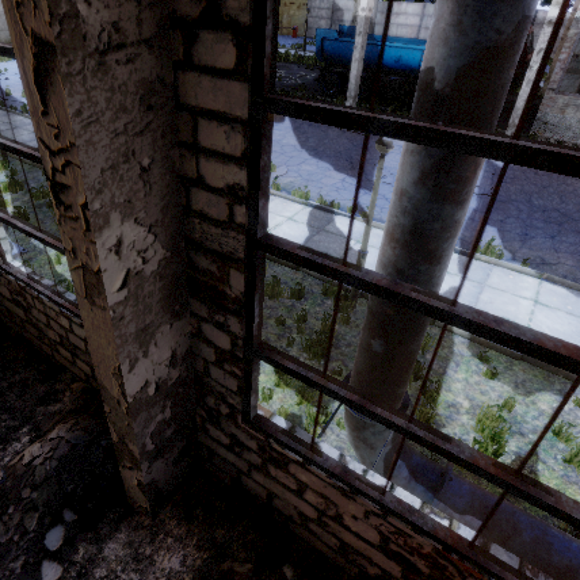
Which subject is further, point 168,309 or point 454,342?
point 454,342

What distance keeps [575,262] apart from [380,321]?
919 cm

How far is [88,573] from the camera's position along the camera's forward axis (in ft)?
14.3

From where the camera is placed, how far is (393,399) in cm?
462

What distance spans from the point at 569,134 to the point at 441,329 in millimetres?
14556

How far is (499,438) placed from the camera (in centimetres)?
616

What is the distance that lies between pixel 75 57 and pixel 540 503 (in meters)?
3.75

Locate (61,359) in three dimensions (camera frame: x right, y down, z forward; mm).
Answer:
(-3439, 1042, 6266)

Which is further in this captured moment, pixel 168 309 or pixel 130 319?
pixel 168 309

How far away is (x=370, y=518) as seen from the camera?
3924mm

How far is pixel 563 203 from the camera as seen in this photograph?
13.8 metres

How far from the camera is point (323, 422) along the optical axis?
6.53 metres

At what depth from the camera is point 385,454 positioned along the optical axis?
5.09 metres

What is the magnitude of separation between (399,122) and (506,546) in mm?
4540

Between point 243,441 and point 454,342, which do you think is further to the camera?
point 454,342

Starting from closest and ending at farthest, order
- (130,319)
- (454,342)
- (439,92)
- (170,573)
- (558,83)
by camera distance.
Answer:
1. (439,92)
2. (130,319)
3. (170,573)
4. (454,342)
5. (558,83)

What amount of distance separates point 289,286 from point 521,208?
829 centimetres

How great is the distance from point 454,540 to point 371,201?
5200 mm

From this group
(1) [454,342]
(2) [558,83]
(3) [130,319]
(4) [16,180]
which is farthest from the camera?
(2) [558,83]

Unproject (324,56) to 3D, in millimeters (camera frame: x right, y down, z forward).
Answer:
(1767, -12519, 22924)

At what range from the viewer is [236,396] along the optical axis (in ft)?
13.6

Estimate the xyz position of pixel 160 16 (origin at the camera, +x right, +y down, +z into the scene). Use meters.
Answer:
(-0.78, -1.63, 2.46)

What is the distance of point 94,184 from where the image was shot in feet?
8.18
